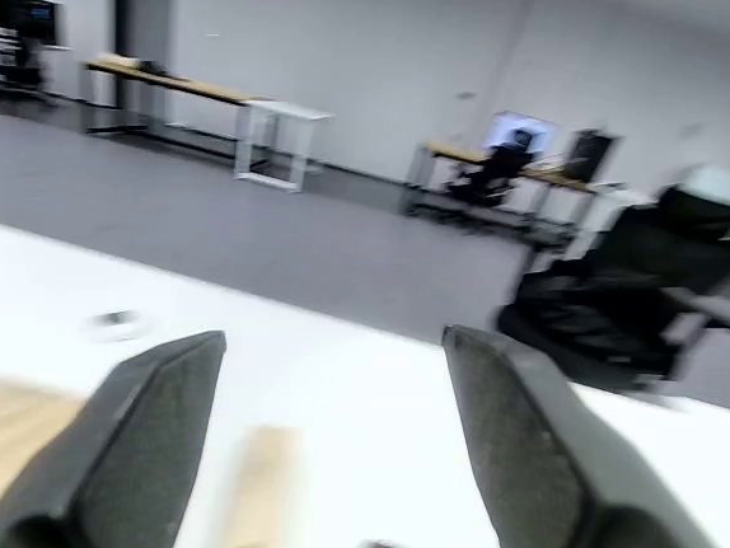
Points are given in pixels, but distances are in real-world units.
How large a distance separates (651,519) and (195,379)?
0.079 meters

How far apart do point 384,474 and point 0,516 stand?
0.896ft

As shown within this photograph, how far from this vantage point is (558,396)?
0.066m

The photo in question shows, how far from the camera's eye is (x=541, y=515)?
0.199ft

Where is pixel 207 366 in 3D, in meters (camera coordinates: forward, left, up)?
(0.087, 0.037, -0.022)

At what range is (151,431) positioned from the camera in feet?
0.203

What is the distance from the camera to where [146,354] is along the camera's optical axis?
0.073 metres

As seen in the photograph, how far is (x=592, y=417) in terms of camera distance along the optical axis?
0.208 ft

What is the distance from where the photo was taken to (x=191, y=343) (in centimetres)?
8.2

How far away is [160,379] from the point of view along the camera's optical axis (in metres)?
0.066

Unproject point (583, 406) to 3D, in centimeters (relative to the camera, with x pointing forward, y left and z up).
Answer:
(6.5, -3.6, -2.2)

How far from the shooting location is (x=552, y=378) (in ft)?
0.228

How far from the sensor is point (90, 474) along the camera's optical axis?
4.8 centimetres

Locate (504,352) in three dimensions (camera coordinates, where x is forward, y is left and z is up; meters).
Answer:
(0.075, -0.027, -0.015)
